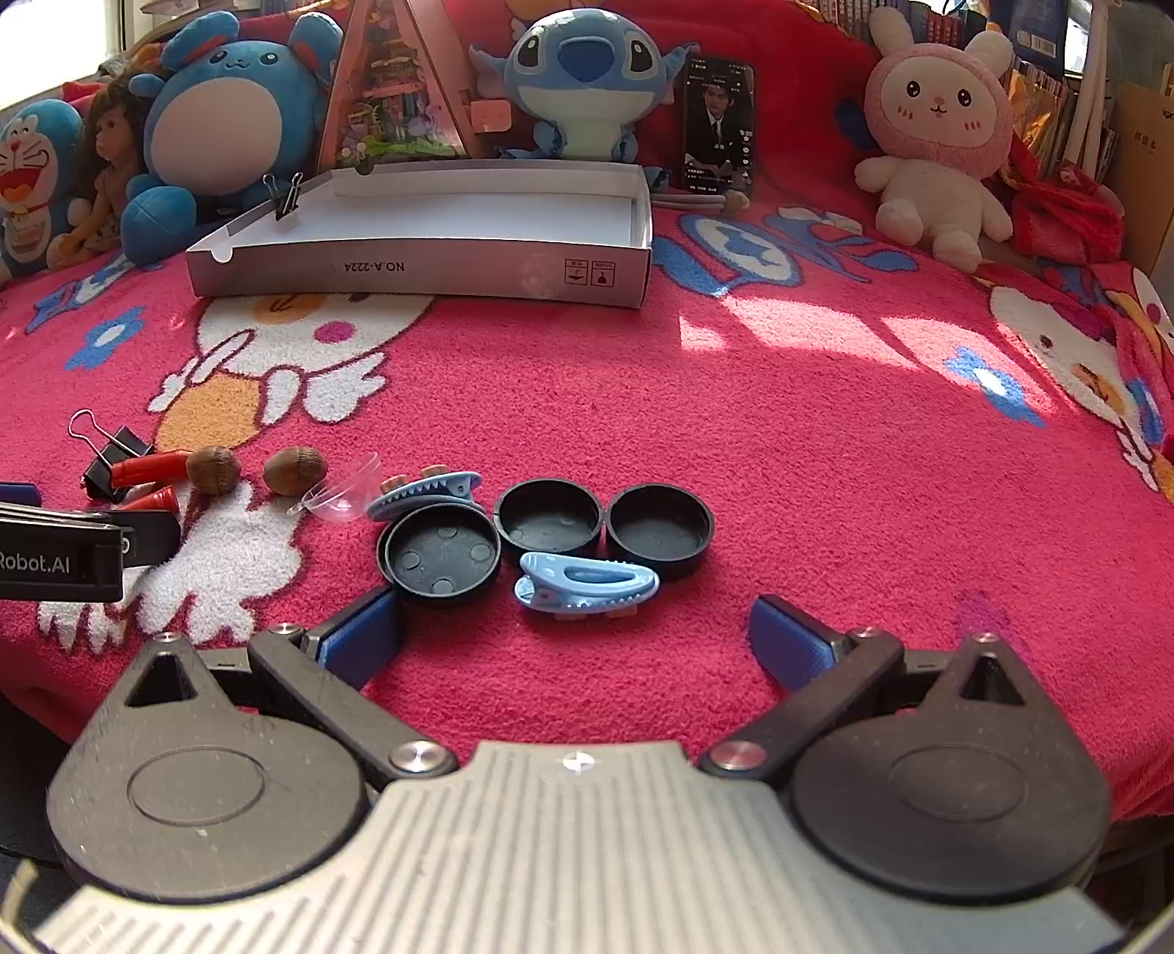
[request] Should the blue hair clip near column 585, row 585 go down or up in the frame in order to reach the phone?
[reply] Up.
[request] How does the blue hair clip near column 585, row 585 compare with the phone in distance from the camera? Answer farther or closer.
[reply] Closer.
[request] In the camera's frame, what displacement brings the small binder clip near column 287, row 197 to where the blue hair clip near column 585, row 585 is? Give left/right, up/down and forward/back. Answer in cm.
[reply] 24.6 cm right / 25.8 cm down / 22.5 cm back.
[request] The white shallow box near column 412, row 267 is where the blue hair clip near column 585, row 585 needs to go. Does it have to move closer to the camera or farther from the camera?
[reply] Farther.
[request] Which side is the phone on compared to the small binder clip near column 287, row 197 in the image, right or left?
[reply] Right.
